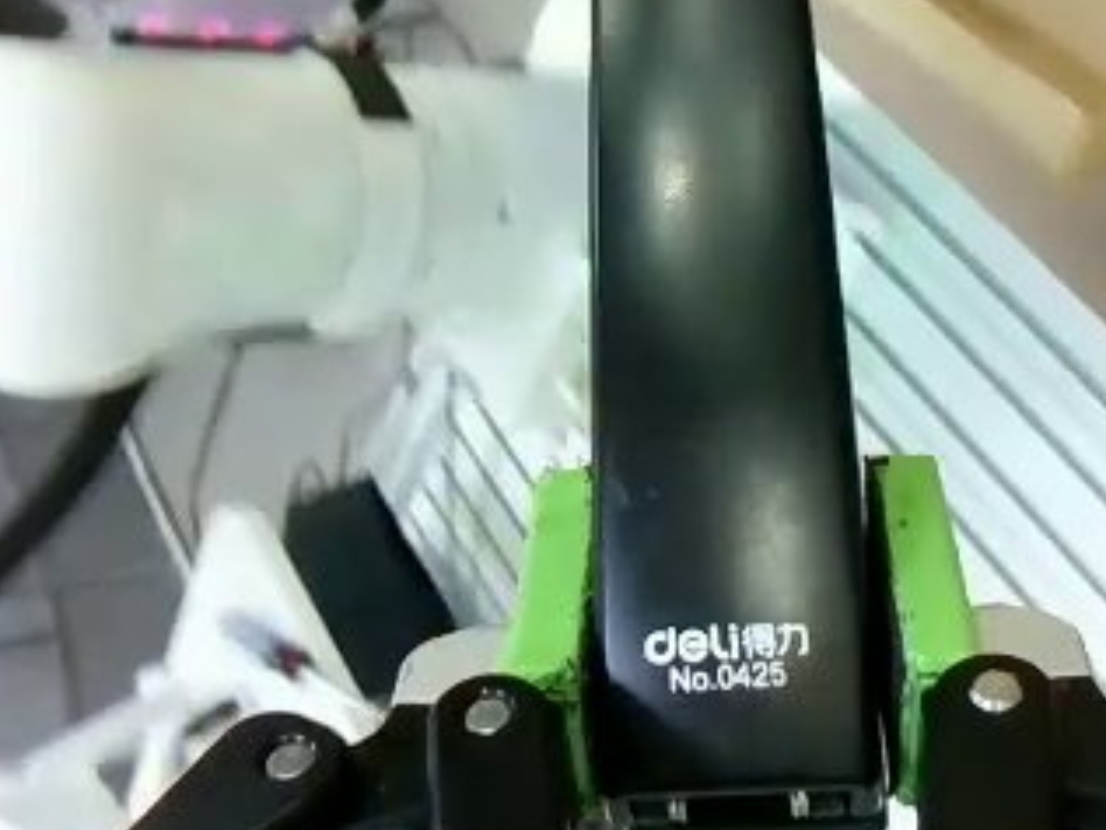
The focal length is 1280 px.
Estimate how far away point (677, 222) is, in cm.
13.9
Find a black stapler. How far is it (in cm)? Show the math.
Pixel: (698, 239)
Edges: (594, 371), (849, 363)
Apparent span = √((849 − 594)² + (371 − 363)²) = 255 px
True span ≈ 2.7 cm
Distance = focal length × true span ÷ apparent span = 1280 × 2.7 ÷ 255 = 13.6 cm
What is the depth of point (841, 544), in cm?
12.6
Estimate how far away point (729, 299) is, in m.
0.136
